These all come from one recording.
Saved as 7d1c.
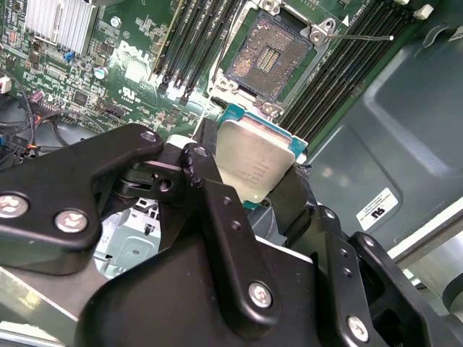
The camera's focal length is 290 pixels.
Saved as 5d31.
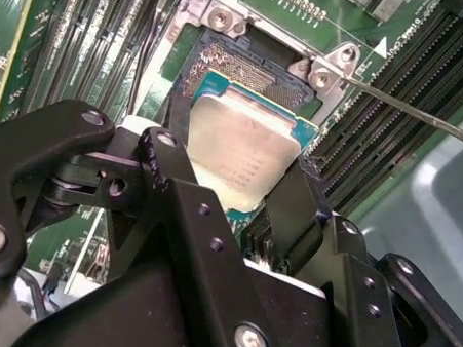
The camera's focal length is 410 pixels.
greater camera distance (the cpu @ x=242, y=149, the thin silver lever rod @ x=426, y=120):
the cpu
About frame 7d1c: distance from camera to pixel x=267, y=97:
256 mm
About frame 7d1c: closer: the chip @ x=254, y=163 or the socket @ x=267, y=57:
the chip
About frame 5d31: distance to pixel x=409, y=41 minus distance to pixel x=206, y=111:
22 mm
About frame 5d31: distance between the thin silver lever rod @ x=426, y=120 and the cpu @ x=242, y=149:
59 mm
